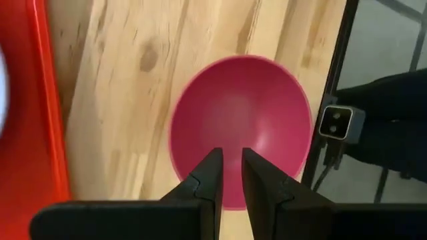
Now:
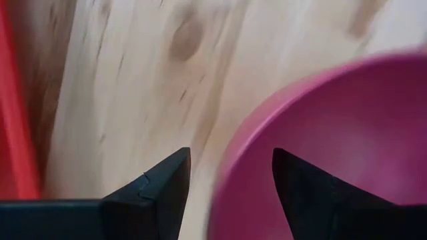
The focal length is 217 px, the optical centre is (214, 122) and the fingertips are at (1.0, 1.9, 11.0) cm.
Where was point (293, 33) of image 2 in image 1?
[207, 53]
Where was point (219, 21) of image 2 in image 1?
[166, 49]
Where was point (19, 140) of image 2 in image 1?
[55, 118]
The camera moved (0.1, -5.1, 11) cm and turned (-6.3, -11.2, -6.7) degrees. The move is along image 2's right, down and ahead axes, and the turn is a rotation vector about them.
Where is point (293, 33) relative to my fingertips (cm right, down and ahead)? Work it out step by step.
Match in image 1: (207, 53)
Lens distortion: small
With the camera's turn undone = (207, 53) rotated by (6.3, 11.2, 6.7) degrees = (260, 26)
Shift in x = 260 - 293 = -33 px
Pixels from centre = 260 - 214 = 46 px
Depth = (focal length × move right - pixels from centre × move ahead) / shift = (217 × 0.1 - 46 × 11) / (-33) = (21.7 - 506) / (-33) = -484.3 / (-33) = 14.7 cm
Right of the camera = (x - centre x) × depth / focal length = (293 - 214) × 14.7 / 217 = 5.4 cm
Down from the camera = (y - centre y) × depth / focal length = (33 - 122) × 14.7 / 217 = -6.0 cm
From the fingertips = (right, down, depth) - fingertips = (5.4, -6.0, 14.7) - (1.0, 1.9, 11.0) = (4.4, -7.9, 3.7) cm
If I closed now, would that point be between the fingertips? no
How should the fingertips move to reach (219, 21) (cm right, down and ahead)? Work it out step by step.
Match in image 1: (166, 49)
Lens distortion: small
With the camera's turn undone = (166, 49) rotated by (6.3, 11.2, 6.7) degrees = (218, 20)
Shift in x = 218 - 219 = -1 px, too small to triangulate
Estimated depth ≈ 13.6 cm
Right of the camera = (x - centre x) × depth / focal length = (219 - 214) × 13.6 / 217 = 0.3 cm
Down from the camera = (y - centre y) × depth / focal length = (21 - 122) × 13.6 / 217 = -6.3 cm
From the fingertips = (right, down, depth) - fingertips = (0.3, -6.3, 13.6) - (1.0, 1.9, 11.0) = (-0.7, -8.2, 2.6) cm
If I closed now, would that point be between the fingertips? no
